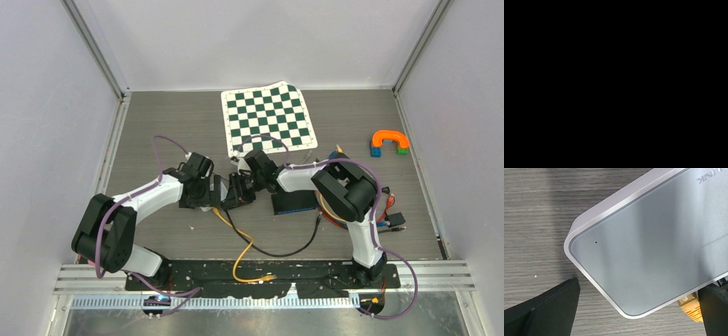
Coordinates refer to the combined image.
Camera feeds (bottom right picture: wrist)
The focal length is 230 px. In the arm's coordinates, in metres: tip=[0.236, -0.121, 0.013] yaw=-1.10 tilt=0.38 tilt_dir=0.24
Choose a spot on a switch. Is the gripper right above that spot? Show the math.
Switch: pixel (672, 236)
Going straight down, the gripper lands at: (636, 284)
Gap right in the image: about 0.016 m
Gap up in the image: about 0.042 m
Image right, in the arm's axes = (cos(yaw), sin(yaw)) = (cos(-1.10), sin(-1.10)) = (0.454, -0.891)
Image up, in the arm's axes = (-sin(yaw), cos(yaw)) = (0.891, 0.454)
Move = gap right * image right + gap up * image up = 0.016 * (0.454, -0.891) + 0.042 * (0.891, 0.454) = (0.045, 0.005) m
Goal = tip + move = (0.236, -0.121) + (0.045, 0.005) = (0.281, -0.116) m
Length of the move = sqrt(0.045^2 + 0.005^2) = 0.045 m
Lined up (within 0.02 m)? 0.045 >= 0.02, so no
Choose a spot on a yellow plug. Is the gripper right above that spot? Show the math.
Yellow plug: pixel (691, 306)
Going straight down, the gripper lands at: (636, 284)
Gap right in the image: about 0.036 m
Gap up in the image: about -0.014 m
Image right, in the arm's axes = (cos(yaw), sin(yaw)) = (cos(-1.10), sin(-1.10)) = (0.454, -0.891)
Image up, in the arm's axes = (-sin(yaw), cos(yaw)) = (0.891, 0.454)
Move = gap right * image right + gap up * image up = 0.036 * (0.454, -0.891) + (-0.014) * (0.891, 0.454) = (0.004, -0.038) m
Goal = tip + move = (0.236, -0.121) + (0.004, -0.038) = (0.240, -0.159) m
Length of the move = sqrt(0.004^2 + (-0.038)^2) = 0.038 m
Lined up (within 0.02 m)? 0.038 >= 0.02, so no
